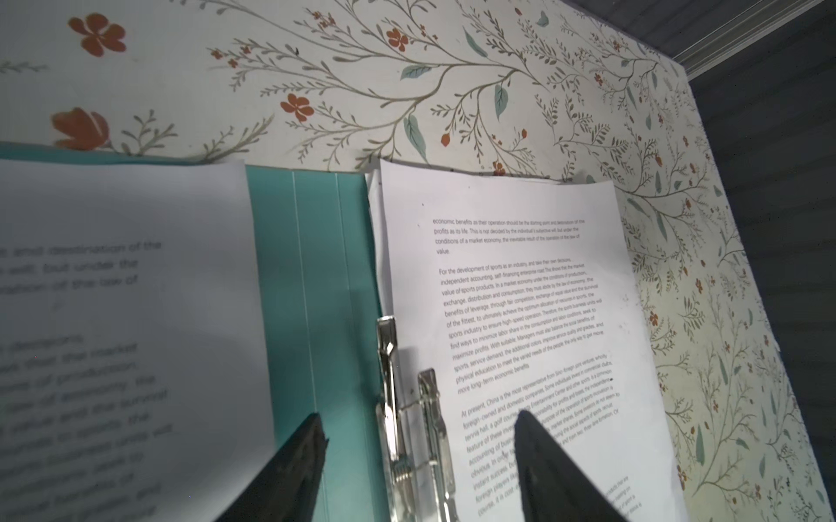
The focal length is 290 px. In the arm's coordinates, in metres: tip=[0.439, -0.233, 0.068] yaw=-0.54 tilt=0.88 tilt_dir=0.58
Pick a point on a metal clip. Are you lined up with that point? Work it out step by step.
Metal clip: at (393, 407)
Spot straight below the gripper: (365, 408)
Error right in the image ≈ 0.011 m
Error up in the image ≈ 0.001 m
Image right, in the arm's axes = (cos(yaw), sin(yaw)) = (cos(-0.54), sin(-0.54)) = (0.858, -0.514)
Image up, in the arm's axes = (-sin(yaw), cos(yaw)) = (0.514, 0.858)
Move = error right * image right + error up * image up = 0.011 * (0.858, -0.514) + 0.001 * (0.514, 0.858) = (0.010, -0.005) m
Target = tip + move = (0.439, -0.233) + (0.010, -0.005) = (0.449, -0.238) m
Distance to move = sqrt(0.010^2 + (-0.005)^2) = 0.011 m
Lined up (within 0.02 m)? 0.011 < 0.02, so yes
